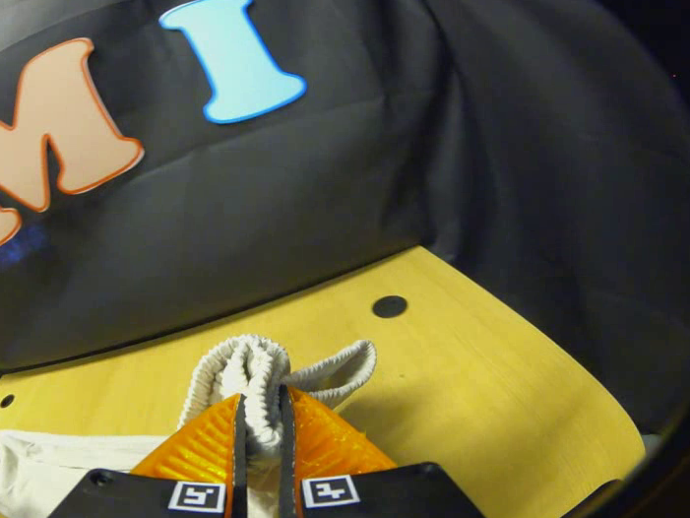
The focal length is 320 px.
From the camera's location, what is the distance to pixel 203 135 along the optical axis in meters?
0.31

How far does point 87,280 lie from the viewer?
0.32 metres

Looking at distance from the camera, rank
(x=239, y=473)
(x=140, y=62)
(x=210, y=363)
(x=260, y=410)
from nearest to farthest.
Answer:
(x=239, y=473)
(x=260, y=410)
(x=210, y=363)
(x=140, y=62)

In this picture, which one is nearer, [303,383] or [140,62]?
[303,383]

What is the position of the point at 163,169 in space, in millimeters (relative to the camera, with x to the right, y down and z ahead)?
(-202, -120, 305)

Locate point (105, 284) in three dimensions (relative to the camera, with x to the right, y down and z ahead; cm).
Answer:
(-31.2, 3.9, 32.7)

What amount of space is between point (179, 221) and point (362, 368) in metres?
0.29

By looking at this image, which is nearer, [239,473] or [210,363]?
[239,473]

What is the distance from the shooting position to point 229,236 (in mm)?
369

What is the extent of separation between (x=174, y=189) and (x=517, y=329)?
0.41m

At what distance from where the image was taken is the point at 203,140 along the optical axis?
31.2cm

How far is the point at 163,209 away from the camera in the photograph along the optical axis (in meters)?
0.32

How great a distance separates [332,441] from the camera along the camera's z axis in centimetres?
9.0

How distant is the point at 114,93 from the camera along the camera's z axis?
242 millimetres

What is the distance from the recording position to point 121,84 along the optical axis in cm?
24.2

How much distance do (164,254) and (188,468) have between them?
0.34 metres

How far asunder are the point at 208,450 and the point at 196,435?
0.033 feet
